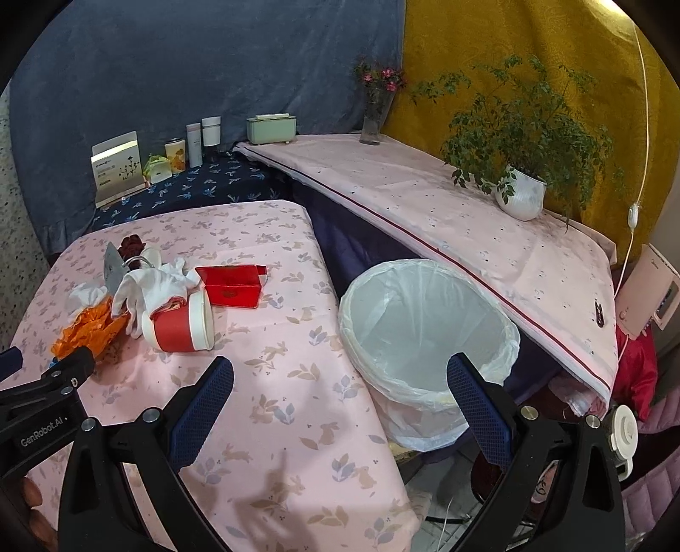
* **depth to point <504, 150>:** 60 centimetres
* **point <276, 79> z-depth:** 85 centimetres
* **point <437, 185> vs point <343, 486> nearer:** Point <343, 486>
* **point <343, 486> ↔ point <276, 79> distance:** 129 centimetres
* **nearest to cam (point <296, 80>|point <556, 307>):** Point <556, 307>
